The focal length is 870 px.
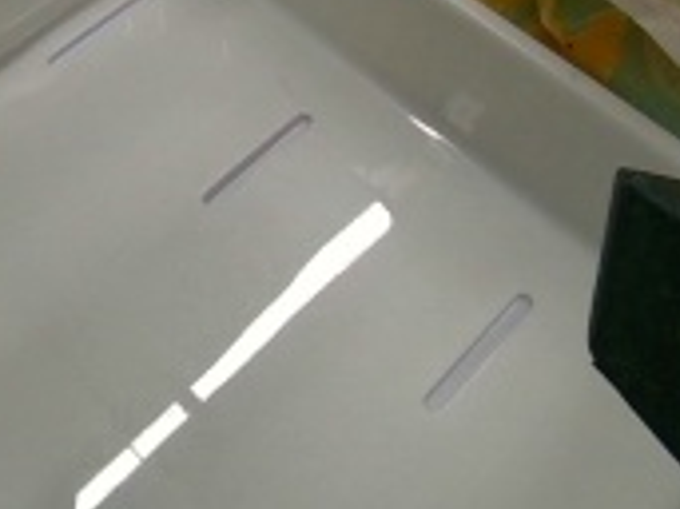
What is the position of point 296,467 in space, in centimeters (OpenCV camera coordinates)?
(-0.9, 4.1, 17.2)

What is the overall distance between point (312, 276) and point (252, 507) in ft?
0.16

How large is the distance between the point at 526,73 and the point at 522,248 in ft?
0.13

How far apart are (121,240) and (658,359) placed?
12.0 cm

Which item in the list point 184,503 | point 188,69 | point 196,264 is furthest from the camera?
point 188,69

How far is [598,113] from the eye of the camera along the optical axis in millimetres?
181

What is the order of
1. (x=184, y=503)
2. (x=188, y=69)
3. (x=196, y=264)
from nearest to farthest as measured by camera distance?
(x=184, y=503) → (x=196, y=264) → (x=188, y=69)

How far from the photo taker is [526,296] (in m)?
0.20

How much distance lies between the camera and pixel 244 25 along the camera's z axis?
0.710ft

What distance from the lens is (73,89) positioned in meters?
0.20

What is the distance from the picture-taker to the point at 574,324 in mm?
195

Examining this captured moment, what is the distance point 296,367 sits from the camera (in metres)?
0.18

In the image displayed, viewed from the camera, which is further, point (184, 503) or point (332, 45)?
point (332, 45)

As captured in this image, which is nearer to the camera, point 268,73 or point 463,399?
point 463,399

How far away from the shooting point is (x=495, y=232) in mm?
202

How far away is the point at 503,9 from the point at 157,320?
0.339 feet

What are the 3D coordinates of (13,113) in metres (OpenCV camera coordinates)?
(-0.078, -0.033, 0.195)

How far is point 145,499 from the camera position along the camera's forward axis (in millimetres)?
165

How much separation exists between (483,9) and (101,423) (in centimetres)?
11.5

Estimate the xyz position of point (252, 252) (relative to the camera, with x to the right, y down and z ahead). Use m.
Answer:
(-0.020, 0.000, 0.190)

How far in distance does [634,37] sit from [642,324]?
3.92 inches

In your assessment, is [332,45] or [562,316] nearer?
[562,316]

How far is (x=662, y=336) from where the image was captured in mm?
96
